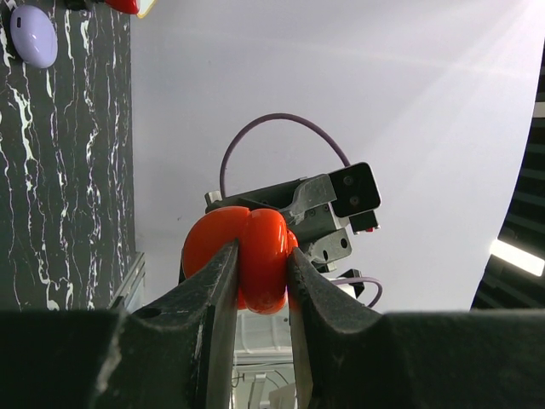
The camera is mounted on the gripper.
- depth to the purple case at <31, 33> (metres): 0.278
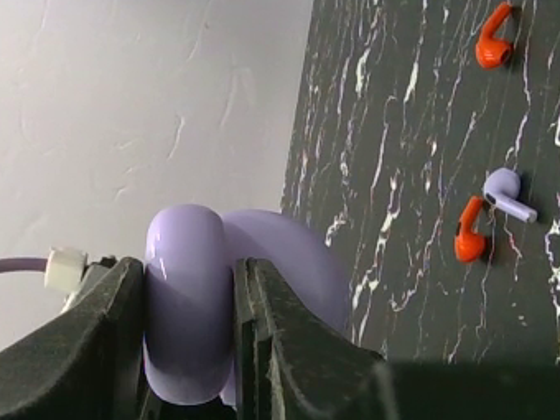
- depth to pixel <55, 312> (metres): 0.841
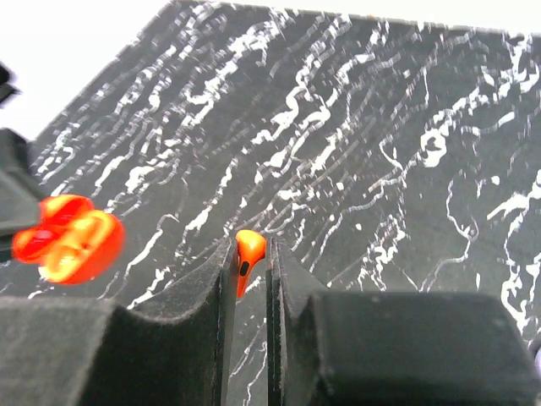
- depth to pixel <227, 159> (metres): 0.395
